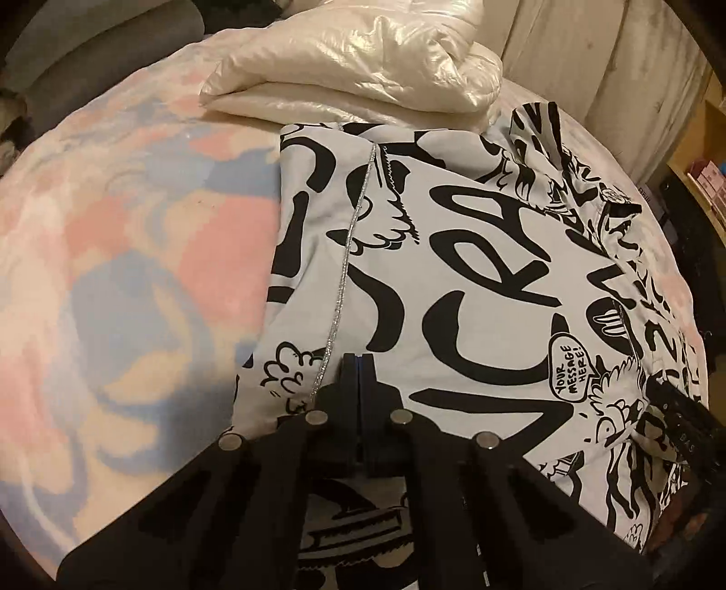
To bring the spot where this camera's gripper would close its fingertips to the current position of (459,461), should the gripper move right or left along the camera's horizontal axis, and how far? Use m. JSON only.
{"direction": "right", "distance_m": 0.027}

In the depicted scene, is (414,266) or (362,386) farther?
(414,266)

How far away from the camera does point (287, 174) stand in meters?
0.189

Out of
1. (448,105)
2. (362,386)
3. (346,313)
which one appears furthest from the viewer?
(448,105)

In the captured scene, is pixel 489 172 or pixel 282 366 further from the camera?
pixel 489 172

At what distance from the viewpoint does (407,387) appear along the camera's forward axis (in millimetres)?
131

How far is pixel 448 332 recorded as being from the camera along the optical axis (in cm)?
14.9

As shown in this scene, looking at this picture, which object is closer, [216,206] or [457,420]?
[457,420]

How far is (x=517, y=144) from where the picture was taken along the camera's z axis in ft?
1.044

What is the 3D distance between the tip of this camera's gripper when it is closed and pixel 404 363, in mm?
24

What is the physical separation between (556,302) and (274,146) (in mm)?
280

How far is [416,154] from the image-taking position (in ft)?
0.728

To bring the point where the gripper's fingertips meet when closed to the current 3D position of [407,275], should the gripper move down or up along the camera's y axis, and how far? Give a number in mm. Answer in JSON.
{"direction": "up", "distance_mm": 43}

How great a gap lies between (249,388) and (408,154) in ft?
0.711

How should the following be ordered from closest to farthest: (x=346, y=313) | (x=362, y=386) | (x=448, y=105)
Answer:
(x=362, y=386) → (x=346, y=313) → (x=448, y=105)

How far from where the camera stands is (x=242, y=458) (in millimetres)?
61

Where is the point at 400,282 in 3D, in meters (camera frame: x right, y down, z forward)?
(0.023, -0.004, 0.158)

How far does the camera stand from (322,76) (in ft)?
0.659

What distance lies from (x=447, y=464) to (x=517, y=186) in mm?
267

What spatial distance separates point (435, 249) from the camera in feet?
0.573

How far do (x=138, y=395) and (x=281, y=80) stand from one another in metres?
0.284

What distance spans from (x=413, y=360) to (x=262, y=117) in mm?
279

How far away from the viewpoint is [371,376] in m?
0.111

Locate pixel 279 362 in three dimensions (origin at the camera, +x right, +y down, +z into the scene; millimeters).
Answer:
(-38, 34, 123)

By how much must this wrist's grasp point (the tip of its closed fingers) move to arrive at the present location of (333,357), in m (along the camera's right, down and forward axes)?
(-0.013, -0.002, 0.000)

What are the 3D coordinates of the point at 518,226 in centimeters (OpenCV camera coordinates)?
(13.3, -5.3, 20.3)
